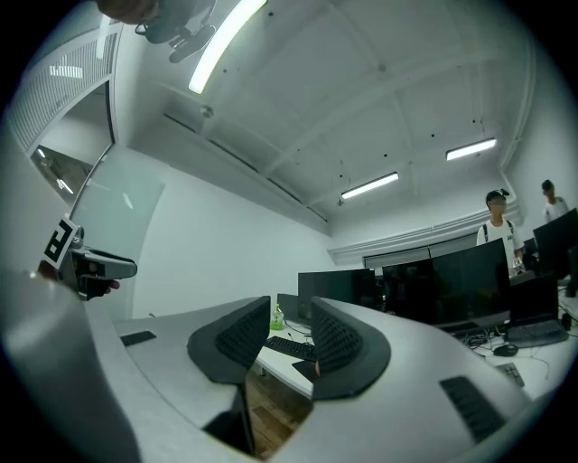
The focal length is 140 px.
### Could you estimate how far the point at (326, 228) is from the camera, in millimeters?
4516 millimeters

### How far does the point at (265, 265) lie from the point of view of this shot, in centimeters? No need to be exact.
227 centimeters

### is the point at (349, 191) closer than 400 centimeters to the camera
yes

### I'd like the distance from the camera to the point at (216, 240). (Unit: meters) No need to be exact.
1.81 meters

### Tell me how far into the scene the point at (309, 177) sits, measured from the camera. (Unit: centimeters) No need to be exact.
320 centimeters

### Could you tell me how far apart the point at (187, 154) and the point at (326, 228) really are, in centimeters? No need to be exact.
421 centimeters

